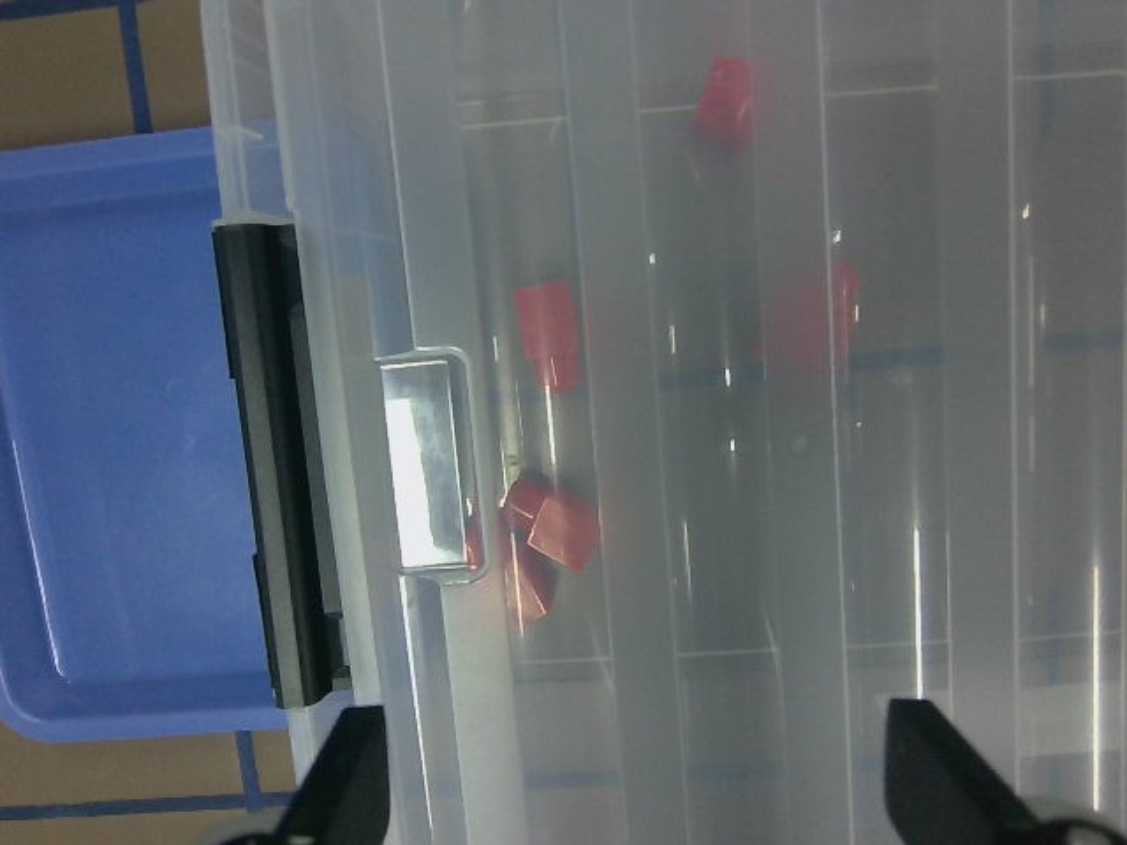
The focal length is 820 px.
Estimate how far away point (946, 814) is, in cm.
12.2
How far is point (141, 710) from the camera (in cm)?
47.6
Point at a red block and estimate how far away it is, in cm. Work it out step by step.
Location: (546, 308)
Opposite edges: (541, 283), (559, 393)
Span in pixels = √((559 − 541)² + (393 − 283)²) = 111 px
Physical span ≈ 6.0 cm
Depth = focal length × physical span / span in pixels = 820 × 6.0 / 111 = 44.3 cm
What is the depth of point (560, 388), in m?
0.45
